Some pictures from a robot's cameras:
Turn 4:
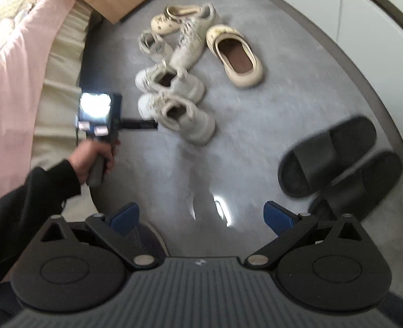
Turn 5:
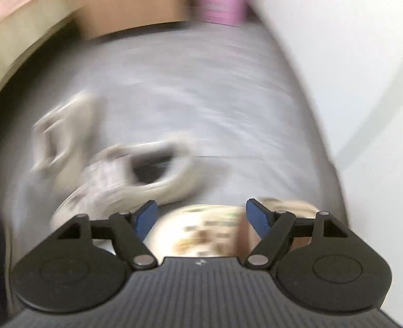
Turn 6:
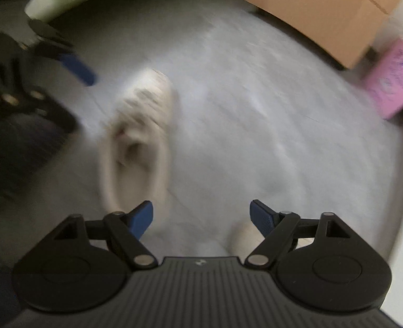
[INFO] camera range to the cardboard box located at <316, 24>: 14.0 inches
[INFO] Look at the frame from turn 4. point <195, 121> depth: 18.3 inches
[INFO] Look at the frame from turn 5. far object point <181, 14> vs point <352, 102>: Point <181, 14>
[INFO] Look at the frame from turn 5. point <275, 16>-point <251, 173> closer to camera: Point <251, 173>
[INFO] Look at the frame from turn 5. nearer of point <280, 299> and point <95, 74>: Point <280, 299>
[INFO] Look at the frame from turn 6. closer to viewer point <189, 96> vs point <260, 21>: Point <189, 96>
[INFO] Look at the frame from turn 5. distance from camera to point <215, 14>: 23.6 inches
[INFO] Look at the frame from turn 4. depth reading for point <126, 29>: 34.8 inches
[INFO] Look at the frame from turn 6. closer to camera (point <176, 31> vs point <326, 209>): Point <326, 209>
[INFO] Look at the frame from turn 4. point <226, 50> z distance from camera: 19.9 inches
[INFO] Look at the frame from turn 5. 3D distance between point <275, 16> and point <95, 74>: 22.9 inches
